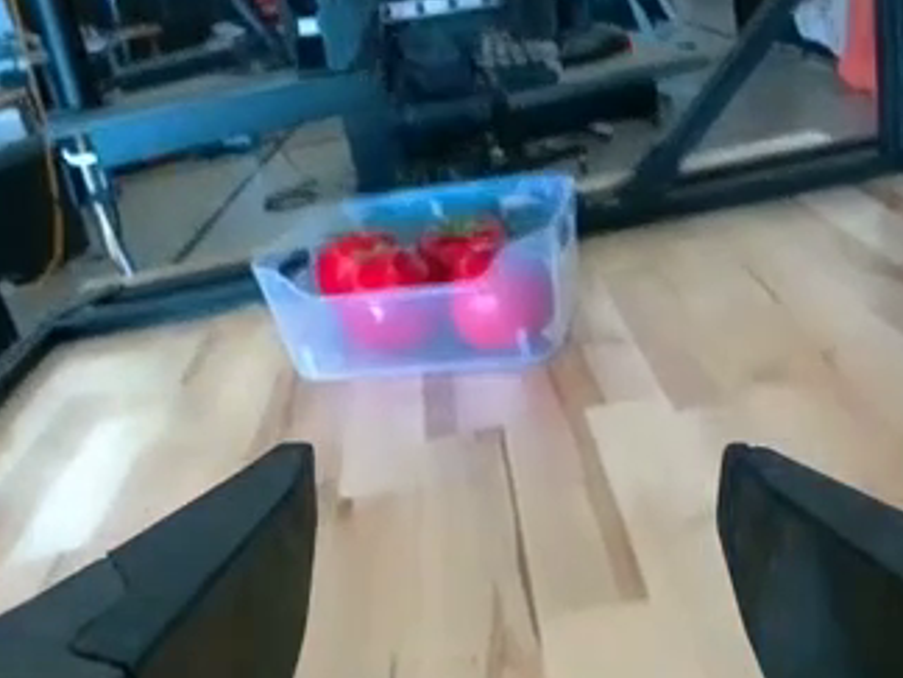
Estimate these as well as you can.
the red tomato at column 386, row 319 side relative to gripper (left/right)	left
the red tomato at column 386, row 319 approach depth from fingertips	16.8 inches
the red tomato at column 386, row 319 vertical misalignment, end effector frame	5.2 inches down
